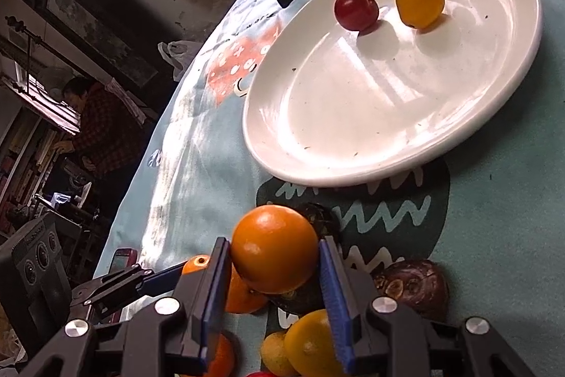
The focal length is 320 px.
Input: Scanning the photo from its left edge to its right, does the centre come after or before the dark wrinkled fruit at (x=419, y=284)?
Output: before
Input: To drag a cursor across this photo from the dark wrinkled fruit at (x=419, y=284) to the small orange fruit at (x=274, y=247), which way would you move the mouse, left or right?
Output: left
